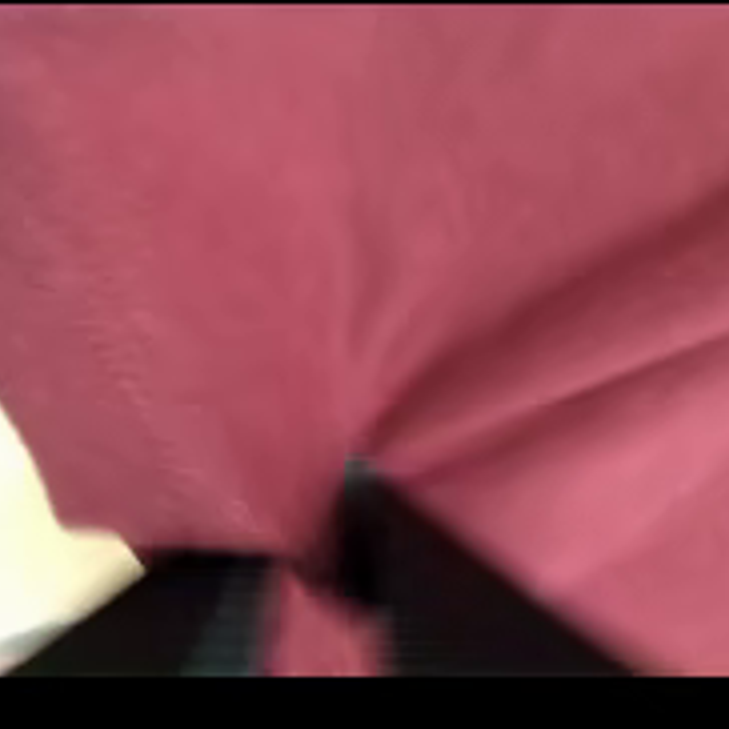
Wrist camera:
Question: What's the depth to point (14,606)?
Answer: 23.8 centimeters.

Question: Please report the distance between the lens and point (62,598).
Answer: 23.9 centimeters.

Question: Estimate the camera's range to point (42,554).
Answer: 23.1 centimeters.

